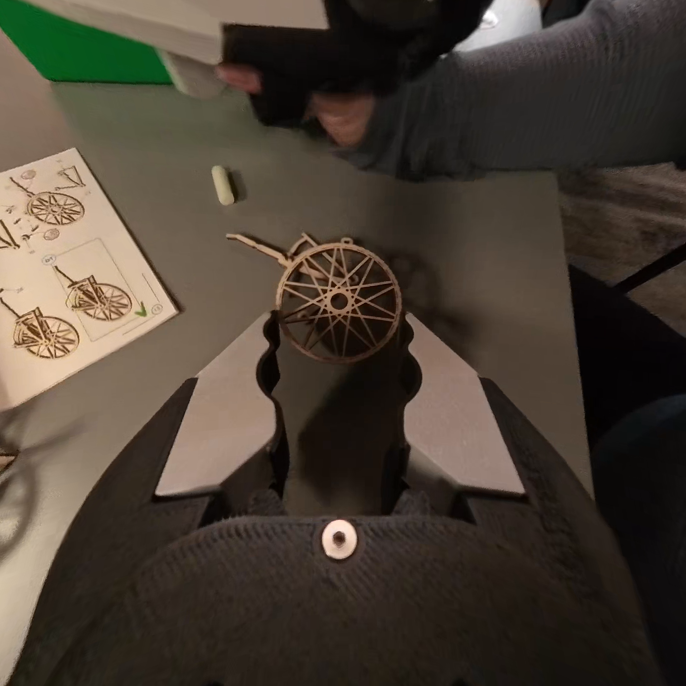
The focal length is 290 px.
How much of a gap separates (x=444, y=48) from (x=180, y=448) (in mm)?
213

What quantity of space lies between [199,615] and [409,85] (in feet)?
0.747

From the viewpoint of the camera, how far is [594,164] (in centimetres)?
20.5

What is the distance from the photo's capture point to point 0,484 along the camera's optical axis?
13.1 centimetres

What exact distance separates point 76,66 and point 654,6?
38.0cm

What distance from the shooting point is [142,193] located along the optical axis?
7.70 inches

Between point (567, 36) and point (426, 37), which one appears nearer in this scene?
point (426, 37)

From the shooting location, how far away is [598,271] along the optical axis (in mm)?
1037

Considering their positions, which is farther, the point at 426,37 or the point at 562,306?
the point at 562,306

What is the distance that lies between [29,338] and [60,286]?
3.3 centimetres

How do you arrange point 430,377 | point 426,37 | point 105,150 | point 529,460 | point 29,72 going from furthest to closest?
1. point 29,72
2. point 105,150
3. point 426,37
4. point 430,377
5. point 529,460

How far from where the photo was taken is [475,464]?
6.7 cm

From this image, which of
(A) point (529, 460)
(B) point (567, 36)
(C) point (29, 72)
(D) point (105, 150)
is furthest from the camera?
(C) point (29, 72)

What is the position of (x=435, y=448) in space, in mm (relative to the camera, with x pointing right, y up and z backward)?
(23, -26, -70)

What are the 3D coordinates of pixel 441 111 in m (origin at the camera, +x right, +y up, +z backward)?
(0.060, 0.142, -0.178)

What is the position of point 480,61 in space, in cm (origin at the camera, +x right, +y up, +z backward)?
(8.2, 16.7, -17.2)

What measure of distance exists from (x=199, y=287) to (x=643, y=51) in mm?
284

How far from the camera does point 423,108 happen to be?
17.5 cm

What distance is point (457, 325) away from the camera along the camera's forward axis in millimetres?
171

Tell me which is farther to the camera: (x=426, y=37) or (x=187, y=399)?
(x=426, y=37)

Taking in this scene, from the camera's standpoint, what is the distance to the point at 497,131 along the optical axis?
18.8cm

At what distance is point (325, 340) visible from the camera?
15.7 cm

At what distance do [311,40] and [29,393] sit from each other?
206mm
